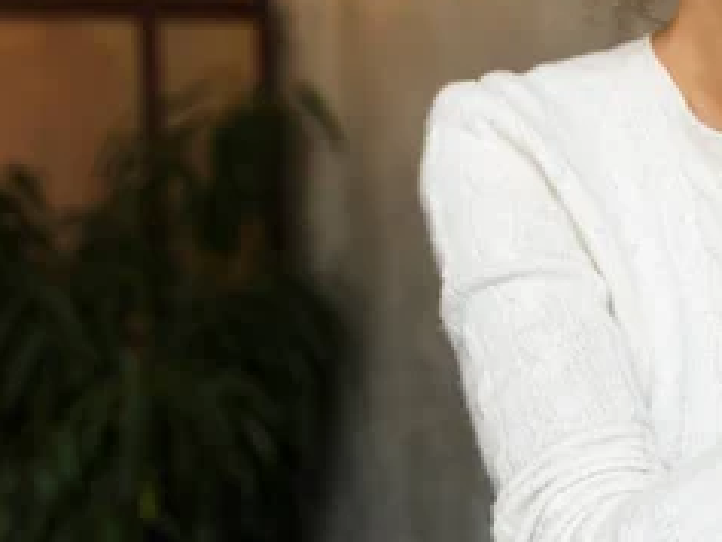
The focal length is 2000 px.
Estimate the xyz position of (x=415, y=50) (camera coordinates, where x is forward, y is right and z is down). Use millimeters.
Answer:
(5017, 137, -553)

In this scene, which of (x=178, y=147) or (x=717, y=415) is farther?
(x=178, y=147)

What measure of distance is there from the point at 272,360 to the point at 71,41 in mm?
1318

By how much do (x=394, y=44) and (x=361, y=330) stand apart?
816 mm

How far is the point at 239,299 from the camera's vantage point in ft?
17.5

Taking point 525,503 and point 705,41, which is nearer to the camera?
point 525,503

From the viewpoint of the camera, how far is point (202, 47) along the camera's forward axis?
6.17 meters

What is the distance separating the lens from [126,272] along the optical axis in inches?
209

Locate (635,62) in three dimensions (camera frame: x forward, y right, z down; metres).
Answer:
(1.66, 0.23, -0.17)

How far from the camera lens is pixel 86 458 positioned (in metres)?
5.07

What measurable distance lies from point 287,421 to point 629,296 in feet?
12.7

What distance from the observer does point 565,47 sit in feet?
13.4

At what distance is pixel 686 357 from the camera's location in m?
1.50

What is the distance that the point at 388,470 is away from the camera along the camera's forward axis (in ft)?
17.1

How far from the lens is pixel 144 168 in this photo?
5.54 m

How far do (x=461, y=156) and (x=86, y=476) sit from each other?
3706 mm

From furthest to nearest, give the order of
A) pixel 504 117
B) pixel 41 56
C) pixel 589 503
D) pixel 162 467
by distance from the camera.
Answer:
pixel 41 56
pixel 162 467
pixel 504 117
pixel 589 503

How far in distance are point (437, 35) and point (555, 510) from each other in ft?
12.0

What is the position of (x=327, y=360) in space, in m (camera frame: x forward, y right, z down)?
(5.45, -0.09, 0.24)

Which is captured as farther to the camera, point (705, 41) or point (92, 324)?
point (92, 324)

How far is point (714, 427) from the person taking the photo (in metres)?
1.48

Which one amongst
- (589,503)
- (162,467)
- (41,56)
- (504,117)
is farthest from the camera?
(41,56)

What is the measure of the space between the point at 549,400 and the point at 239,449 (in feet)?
12.8
